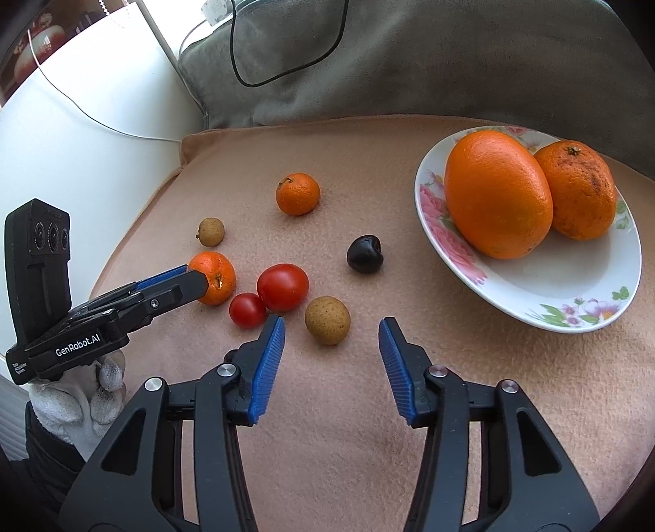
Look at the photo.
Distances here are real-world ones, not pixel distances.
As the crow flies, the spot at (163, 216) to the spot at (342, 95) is 30cm.
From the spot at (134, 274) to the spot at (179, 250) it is 9cm.
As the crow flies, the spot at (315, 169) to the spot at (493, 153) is 18cm.
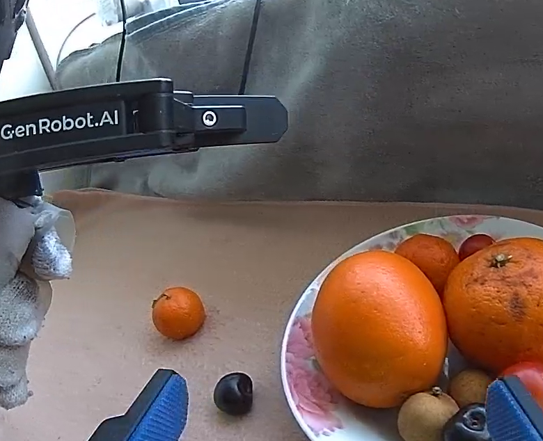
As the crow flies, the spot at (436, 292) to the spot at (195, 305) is 17cm.
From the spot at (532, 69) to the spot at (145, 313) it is 32cm.
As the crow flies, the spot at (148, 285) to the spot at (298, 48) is 23cm.
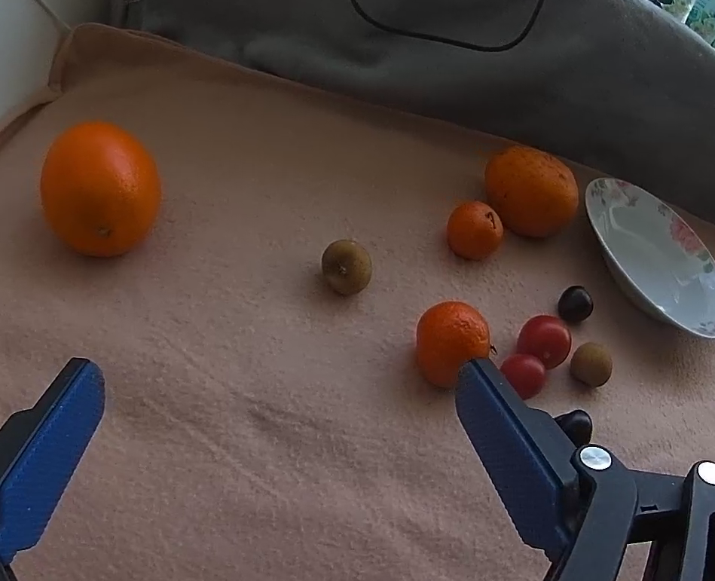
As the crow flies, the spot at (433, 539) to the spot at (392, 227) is 19cm.
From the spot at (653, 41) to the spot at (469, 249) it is 27cm.
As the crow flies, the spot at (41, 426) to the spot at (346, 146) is 30cm.
